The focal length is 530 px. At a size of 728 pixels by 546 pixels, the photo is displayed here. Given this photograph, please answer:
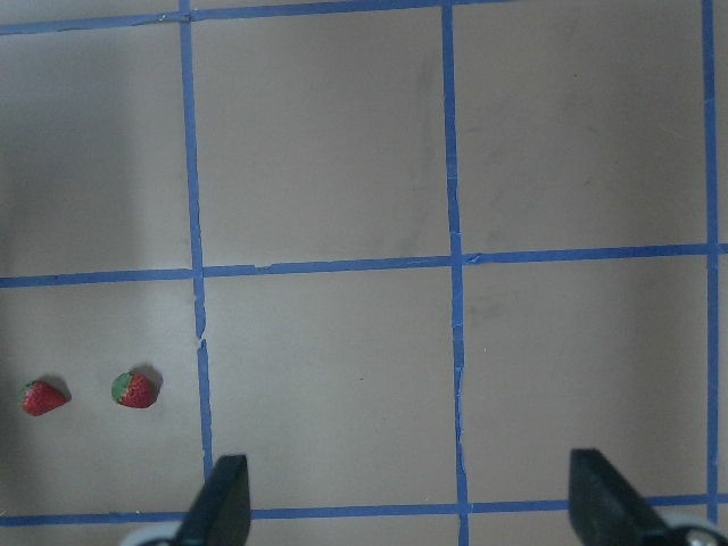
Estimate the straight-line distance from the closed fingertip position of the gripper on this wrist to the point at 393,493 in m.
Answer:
0.372

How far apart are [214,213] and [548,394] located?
0.355m

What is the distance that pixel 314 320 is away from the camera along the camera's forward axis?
1.625ft

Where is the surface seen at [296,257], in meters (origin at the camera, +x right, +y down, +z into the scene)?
(-0.065, -0.016, 0.493)

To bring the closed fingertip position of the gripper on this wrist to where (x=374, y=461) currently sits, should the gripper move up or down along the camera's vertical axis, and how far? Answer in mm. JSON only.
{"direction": "down", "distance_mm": 119}

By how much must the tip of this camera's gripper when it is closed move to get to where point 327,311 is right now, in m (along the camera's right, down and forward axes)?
(-0.048, -0.024, 0.334)

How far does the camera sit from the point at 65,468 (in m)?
0.508

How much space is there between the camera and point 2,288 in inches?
19.74

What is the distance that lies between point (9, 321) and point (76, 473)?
0.160m

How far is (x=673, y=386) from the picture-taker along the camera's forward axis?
19.28 inches

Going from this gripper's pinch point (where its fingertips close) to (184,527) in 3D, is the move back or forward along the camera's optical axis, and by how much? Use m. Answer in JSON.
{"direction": "back", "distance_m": 0.049}

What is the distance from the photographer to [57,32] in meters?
0.487

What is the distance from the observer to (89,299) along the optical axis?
50.0 cm

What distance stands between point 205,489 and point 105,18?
0.502 meters

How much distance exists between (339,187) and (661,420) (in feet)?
1.217

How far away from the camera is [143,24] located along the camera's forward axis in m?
0.484

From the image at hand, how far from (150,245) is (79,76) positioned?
169 millimetres

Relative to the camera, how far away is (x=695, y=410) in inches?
19.30

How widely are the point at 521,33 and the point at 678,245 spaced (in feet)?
0.790

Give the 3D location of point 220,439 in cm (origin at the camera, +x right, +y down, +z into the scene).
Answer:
(-13.9, 15.7, 50.3)

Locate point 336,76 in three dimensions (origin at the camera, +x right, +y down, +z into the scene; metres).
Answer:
(-0.027, -0.181, 0.483)

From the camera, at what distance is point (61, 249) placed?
498 millimetres
